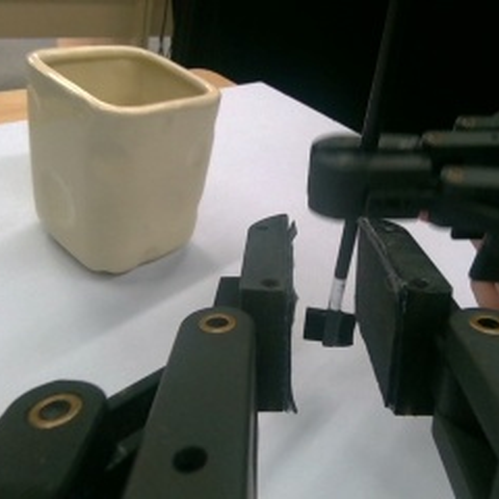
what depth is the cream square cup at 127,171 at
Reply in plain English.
The cream square cup at 127,171 sits about 0.223 meters away.
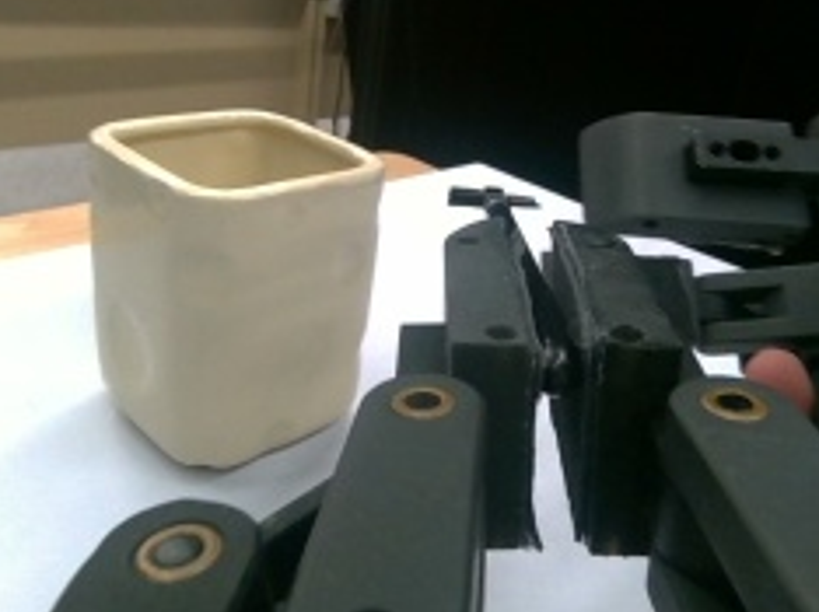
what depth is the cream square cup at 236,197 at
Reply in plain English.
The cream square cup at 236,197 sits about 0.220 meters away.
